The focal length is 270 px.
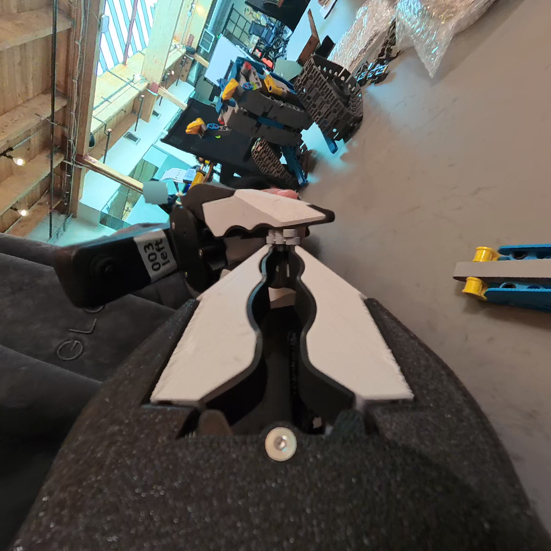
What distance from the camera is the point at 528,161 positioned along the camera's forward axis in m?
0.138

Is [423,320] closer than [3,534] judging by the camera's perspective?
Yes

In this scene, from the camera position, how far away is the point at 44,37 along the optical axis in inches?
155.87

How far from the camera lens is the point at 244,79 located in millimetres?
309

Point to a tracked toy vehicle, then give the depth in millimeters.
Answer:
(276, 110), 332 millimeters

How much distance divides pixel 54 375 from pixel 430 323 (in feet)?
0.998

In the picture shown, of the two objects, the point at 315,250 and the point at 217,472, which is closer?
the point at 217,472

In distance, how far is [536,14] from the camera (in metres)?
0.170

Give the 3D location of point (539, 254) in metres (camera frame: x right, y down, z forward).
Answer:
(0.111, -0.009, 0.108)

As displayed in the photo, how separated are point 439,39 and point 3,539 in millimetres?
481

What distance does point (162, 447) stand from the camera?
0.171 feet

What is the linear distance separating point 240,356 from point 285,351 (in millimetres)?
174

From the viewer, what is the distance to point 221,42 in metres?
4.564

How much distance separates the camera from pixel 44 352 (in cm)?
27.8

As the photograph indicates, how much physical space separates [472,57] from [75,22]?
19.373 ft

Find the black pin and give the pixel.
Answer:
[281, 265]

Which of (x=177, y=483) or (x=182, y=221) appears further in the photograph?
(x=182, y=221)

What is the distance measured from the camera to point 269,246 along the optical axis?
0.130m

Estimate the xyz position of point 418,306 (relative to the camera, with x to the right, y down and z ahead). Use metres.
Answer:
(0.089, 0.019, 0.162)
